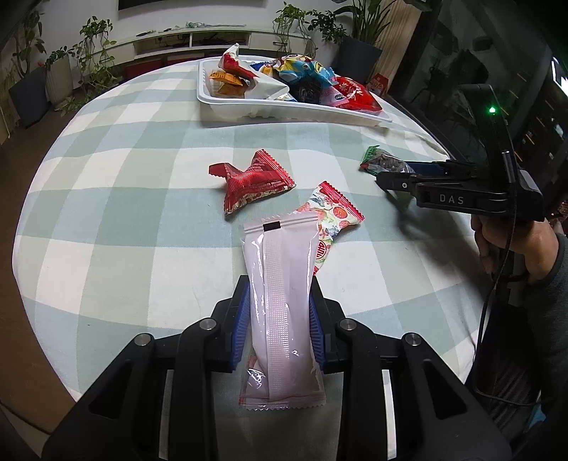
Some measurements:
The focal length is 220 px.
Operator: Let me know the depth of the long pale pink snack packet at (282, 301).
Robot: 10.3 centimetres
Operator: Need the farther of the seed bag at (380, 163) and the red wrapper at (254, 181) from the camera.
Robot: the seed bag
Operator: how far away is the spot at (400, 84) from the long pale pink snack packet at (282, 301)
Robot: 317.1 centimetres
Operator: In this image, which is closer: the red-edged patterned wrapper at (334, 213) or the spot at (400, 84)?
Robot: the red-edged patterned wrapper at (334, 213)
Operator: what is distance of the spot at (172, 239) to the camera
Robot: 14.1 centimetres
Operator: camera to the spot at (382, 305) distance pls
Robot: 13.6 centimetres
